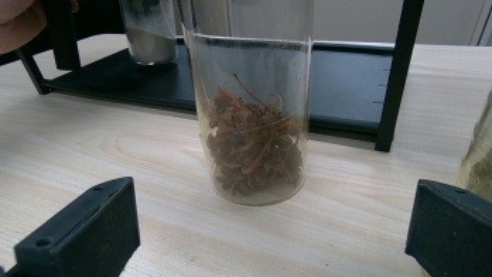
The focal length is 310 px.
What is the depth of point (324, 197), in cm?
19.0
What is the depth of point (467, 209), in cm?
7.3
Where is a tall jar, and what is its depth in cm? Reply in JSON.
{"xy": [248, 37], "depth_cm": 13.6}
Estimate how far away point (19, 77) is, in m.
0.44
